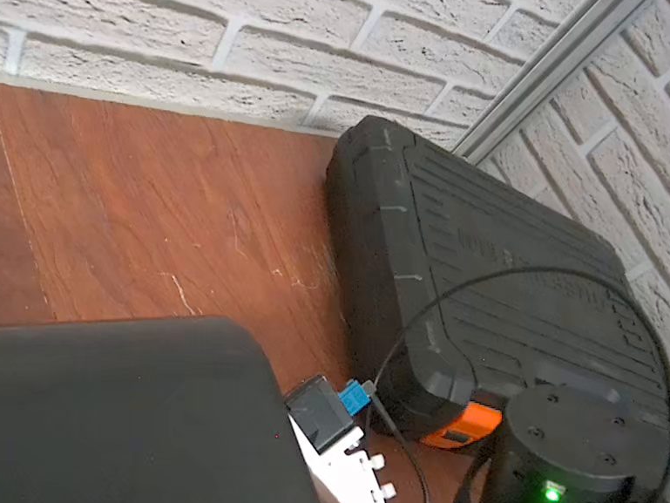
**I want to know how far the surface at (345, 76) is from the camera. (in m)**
The range from the camera to the surface at (345, 76) is 0.639 m.

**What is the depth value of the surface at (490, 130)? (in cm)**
From the lens, the surface at (490, 130) is about 81.6 cm away.

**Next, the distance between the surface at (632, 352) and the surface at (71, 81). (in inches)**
The surface at (71, 81) lies at a distance from the surface at (632, 352) of about 22.1 in.

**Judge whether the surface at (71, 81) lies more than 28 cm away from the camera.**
yes

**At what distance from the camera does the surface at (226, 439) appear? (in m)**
The surface at (226, 439) appears at a camera distance of 0.147 m.

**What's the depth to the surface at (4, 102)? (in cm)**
The surface at (4, 102) appears at a camera distance of 40.7 cm.

